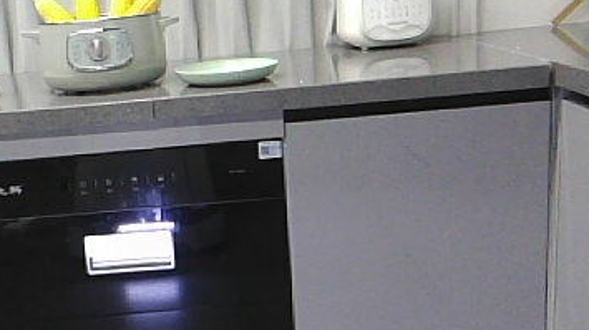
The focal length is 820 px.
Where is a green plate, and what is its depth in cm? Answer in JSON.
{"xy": [228, 72], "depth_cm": 147.3}
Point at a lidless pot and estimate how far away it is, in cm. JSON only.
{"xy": [105, 52], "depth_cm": 148.1}
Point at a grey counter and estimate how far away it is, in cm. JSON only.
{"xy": [418, 63], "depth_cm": 155.5}
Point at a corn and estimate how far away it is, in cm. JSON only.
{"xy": [88, 0], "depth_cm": 165.6}
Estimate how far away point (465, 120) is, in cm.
142.9
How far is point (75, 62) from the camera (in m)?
1.493
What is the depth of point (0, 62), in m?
2.045
